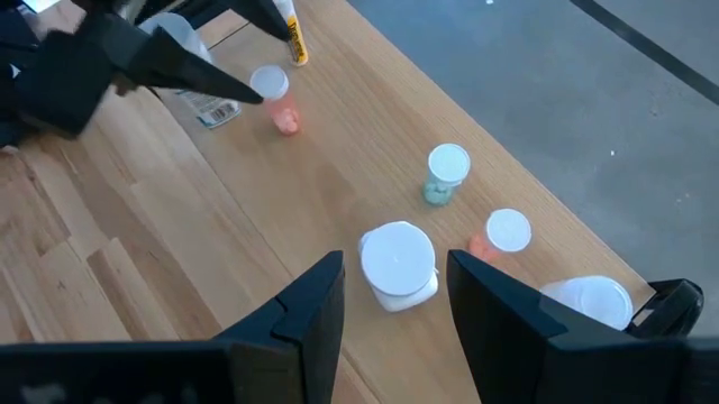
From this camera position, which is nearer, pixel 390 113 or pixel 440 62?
pixel 390 113

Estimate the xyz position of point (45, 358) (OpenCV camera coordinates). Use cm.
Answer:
(-3.1, 1.5, 3.5)

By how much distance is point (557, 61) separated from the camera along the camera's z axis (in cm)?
143.9

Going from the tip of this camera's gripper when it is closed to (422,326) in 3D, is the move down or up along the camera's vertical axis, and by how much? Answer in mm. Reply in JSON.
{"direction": "down", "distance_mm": 69}

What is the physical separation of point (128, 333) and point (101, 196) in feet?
0.586

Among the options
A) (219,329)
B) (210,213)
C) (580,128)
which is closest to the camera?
(219,329)

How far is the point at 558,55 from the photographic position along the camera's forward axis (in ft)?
4.748

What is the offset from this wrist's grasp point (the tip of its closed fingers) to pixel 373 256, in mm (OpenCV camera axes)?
(-7, 10, 84)

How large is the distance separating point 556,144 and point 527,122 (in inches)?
5.17

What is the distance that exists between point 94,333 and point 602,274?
1.686ft

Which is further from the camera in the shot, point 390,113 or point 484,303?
point 390,113

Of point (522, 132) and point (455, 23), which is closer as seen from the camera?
point (522, 132)

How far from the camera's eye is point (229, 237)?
43.6 centimetres

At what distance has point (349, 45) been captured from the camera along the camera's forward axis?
33.1cm

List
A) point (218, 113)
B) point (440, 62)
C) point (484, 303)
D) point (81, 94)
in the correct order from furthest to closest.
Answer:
1. point (440, 62)
2. point (218, 113)
3. point (81, 94)
4. point (484, 303)

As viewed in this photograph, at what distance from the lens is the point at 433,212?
282 millimetres

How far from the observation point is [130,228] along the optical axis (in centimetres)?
44.6

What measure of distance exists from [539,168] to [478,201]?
116.8cm

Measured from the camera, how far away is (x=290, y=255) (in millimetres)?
278

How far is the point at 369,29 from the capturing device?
334 mm

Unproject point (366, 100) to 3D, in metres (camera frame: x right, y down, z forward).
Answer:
(0.000, -0.088, 0.314)

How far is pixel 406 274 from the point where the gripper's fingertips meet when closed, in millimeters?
83

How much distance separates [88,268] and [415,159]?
0.416 metres

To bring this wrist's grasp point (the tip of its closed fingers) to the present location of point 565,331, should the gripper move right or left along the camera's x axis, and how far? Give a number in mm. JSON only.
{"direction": "right", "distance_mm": 23}

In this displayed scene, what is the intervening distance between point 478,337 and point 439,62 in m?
1.529

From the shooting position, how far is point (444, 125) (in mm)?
304

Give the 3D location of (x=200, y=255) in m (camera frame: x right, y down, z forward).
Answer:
(-0.199, 0.063, 0.431)
